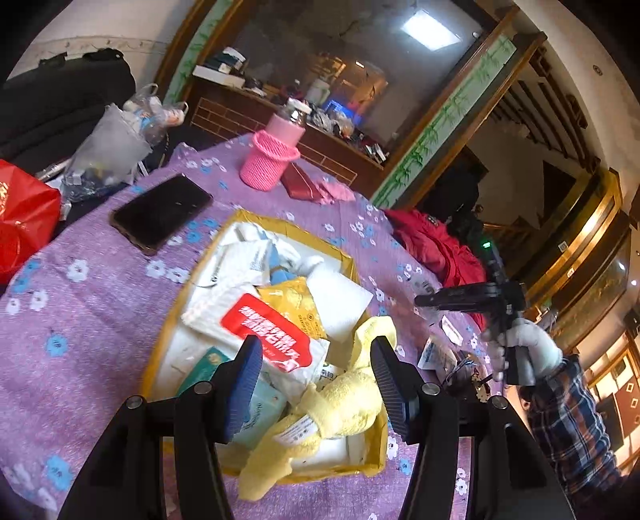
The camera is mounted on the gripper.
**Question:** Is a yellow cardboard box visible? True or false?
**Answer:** true

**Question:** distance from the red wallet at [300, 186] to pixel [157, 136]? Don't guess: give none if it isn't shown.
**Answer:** My estimate is 31.7 inches.

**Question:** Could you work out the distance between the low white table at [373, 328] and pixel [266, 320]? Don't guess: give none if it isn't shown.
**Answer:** none

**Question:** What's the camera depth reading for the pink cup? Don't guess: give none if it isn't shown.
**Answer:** Depth: 15.9 inches.

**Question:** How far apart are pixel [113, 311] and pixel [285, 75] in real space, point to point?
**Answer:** Just about 57.4 inches.

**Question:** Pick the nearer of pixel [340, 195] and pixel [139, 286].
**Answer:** Going with pixel [139, 286].

